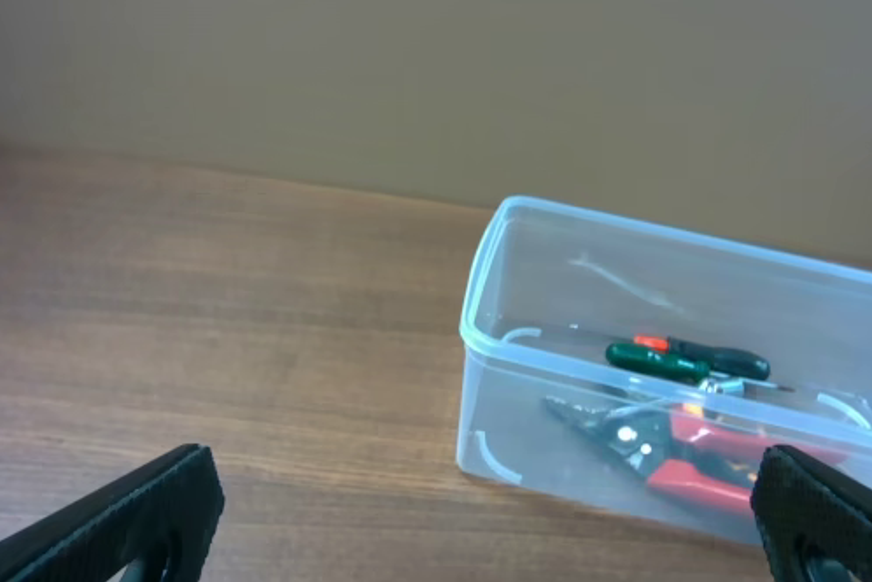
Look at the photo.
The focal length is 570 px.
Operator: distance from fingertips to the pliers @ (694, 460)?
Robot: Approximately 22.7 cm.
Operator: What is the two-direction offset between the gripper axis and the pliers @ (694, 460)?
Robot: Right 10.3 cm; down 14.0 cm.
